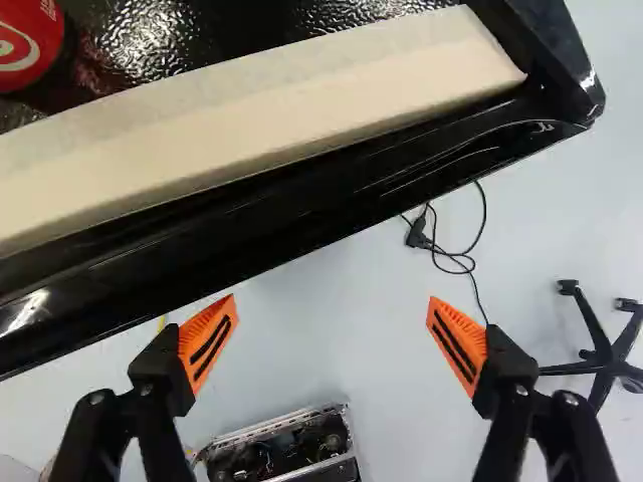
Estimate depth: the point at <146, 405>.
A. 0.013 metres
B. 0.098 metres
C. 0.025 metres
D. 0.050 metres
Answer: B
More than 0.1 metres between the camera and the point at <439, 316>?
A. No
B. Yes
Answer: B
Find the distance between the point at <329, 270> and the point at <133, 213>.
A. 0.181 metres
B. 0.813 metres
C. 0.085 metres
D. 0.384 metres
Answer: B
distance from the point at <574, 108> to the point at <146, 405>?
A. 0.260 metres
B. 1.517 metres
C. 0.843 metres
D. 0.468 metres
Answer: A
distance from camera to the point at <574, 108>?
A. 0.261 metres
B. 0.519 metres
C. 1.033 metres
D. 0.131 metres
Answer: D
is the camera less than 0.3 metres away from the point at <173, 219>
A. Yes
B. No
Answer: A
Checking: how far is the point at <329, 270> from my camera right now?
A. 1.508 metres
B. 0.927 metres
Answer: B
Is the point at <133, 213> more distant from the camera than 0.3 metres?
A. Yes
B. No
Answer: B
